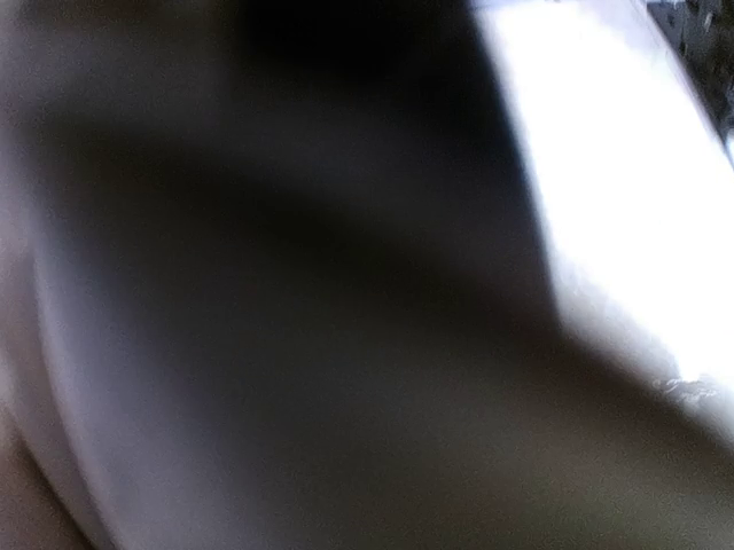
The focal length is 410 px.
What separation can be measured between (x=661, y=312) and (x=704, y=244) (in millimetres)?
67

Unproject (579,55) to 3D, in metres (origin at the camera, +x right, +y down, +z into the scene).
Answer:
(0.212, -0.220, 0.325)

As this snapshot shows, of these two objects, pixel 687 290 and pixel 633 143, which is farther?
pixel 633 143

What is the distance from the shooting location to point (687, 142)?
25.3 centimetres

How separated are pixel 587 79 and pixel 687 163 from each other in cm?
12.5

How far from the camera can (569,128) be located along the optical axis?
307 mm

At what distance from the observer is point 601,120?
0.296 metres

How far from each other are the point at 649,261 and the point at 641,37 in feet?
0.831

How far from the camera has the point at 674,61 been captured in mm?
275

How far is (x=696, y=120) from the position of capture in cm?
25.3

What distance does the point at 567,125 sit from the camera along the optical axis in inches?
12.16

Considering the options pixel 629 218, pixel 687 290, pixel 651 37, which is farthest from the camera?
pixel 651 37

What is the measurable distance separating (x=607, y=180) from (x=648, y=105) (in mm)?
96

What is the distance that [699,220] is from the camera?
0.235 metres

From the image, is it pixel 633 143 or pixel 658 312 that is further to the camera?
pixel 633 143

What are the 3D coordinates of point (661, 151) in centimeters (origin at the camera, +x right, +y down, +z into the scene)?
(24.2, -10.3, 26.3)

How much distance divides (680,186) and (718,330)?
0.117 m

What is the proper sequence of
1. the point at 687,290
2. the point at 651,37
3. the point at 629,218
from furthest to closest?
the point at 651,37 > the point at 629,218 > the point at 687,290

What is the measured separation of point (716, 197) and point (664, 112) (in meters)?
0.092

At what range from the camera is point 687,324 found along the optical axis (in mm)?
220

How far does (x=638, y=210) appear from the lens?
26.1 centimetres

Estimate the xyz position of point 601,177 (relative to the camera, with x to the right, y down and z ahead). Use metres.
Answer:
(0.187, -0.079, 0.282)
